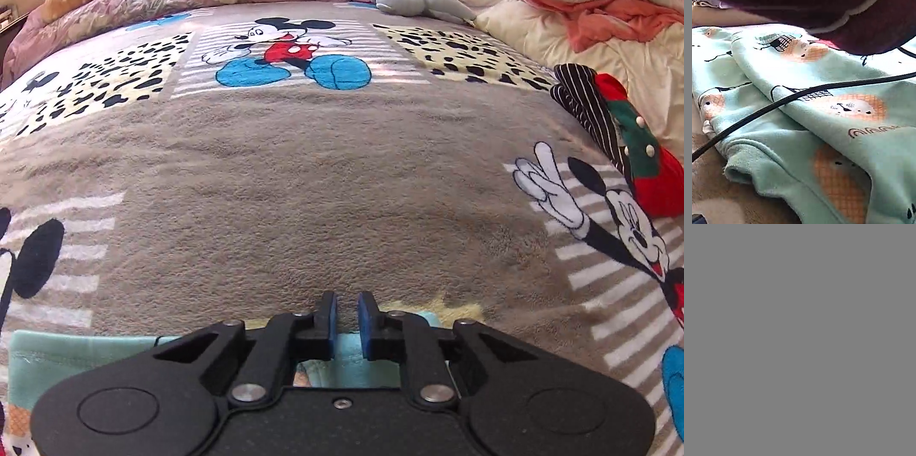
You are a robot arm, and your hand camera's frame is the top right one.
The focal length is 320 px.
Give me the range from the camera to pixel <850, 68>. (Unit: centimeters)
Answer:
30.8 centimeters, roughly.
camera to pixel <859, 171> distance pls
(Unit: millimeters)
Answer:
Approximately 180 millimeters.
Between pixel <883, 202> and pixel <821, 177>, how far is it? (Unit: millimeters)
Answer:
Best guess: 44 millimeters.
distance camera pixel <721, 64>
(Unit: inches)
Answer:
It's 13.8 inches away.
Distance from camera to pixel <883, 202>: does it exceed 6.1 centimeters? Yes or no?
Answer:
yes
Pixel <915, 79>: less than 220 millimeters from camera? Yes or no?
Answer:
no
